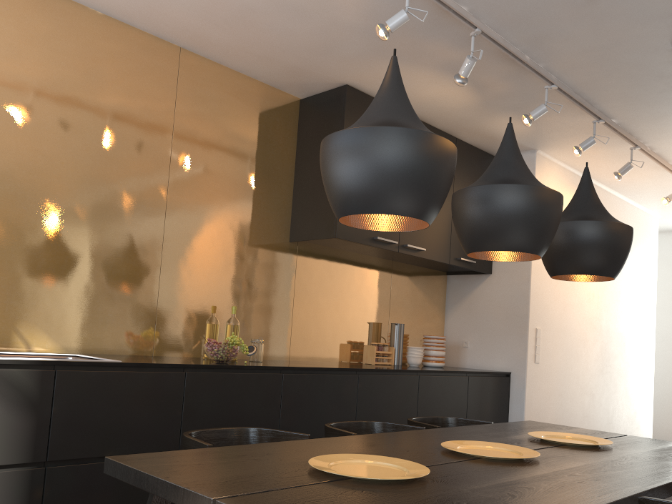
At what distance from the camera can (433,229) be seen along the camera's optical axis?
497 cm

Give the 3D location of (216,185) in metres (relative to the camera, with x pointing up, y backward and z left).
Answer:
(0.43, -4.12, 0.77)

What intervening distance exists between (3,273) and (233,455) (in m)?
1.92

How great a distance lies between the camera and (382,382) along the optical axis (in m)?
4.11

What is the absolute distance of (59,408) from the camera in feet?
8.67

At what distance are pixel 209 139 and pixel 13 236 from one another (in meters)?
1.37

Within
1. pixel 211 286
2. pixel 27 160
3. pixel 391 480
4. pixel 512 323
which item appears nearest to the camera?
pixel 391 480

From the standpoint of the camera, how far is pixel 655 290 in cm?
743

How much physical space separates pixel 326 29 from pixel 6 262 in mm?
2112

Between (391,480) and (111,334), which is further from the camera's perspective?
(111,334)

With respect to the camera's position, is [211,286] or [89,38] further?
[211,286]

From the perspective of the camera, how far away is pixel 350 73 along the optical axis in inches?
165

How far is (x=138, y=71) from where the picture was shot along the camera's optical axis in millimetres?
3779

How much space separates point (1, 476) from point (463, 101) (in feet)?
11.8

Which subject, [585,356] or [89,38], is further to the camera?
[585,356]

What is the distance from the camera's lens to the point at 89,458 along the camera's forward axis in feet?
8.98

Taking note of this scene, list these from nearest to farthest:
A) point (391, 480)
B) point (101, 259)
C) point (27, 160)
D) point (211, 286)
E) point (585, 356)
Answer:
point (391, 480), point (27, 160), point (101, 259), point (211, 286), point (585, 356)

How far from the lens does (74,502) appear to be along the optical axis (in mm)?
2660

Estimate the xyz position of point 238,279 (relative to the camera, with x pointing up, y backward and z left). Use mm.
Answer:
(-186, -4200, 648)

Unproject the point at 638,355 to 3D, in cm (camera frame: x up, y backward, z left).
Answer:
(-116, -699, -339)

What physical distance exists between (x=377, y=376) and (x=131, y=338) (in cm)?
156

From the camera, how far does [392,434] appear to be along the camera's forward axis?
2601 mm

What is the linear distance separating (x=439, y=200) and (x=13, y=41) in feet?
8.52
